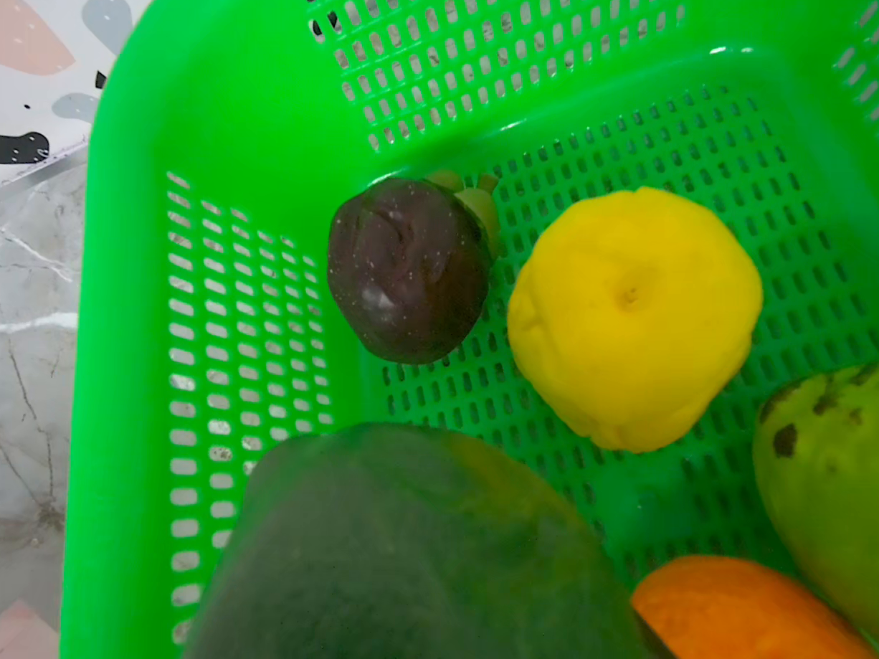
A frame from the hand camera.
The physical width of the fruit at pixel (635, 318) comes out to 5.8cm.
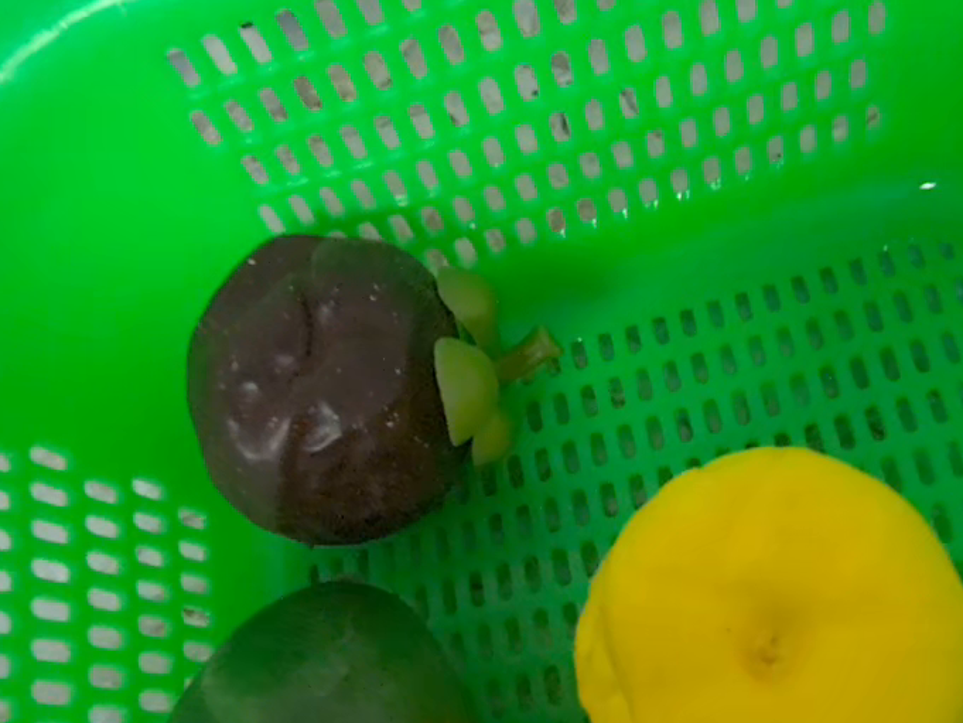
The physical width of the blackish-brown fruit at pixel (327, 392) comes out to 4.8cm.
